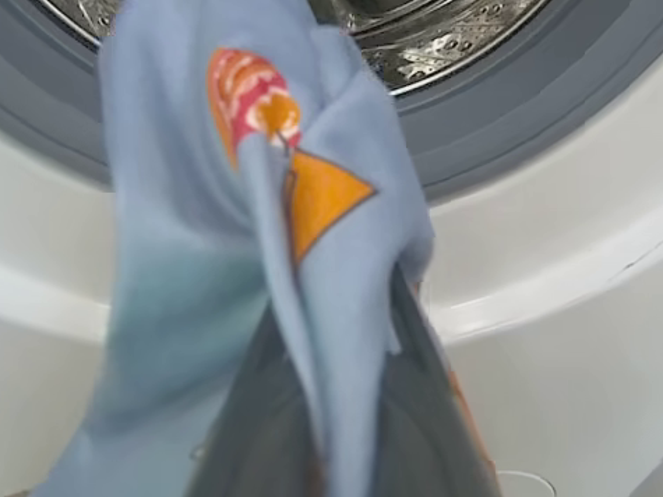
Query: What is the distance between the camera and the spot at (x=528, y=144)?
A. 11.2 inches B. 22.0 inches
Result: A
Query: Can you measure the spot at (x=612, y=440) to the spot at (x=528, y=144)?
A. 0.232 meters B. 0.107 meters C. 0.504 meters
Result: A
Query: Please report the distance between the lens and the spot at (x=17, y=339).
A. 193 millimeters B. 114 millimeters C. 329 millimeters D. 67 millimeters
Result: C
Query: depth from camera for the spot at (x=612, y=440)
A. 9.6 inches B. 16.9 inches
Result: B
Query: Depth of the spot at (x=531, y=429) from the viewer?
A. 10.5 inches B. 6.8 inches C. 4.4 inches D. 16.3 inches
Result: D
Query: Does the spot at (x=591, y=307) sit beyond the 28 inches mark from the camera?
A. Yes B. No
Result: B
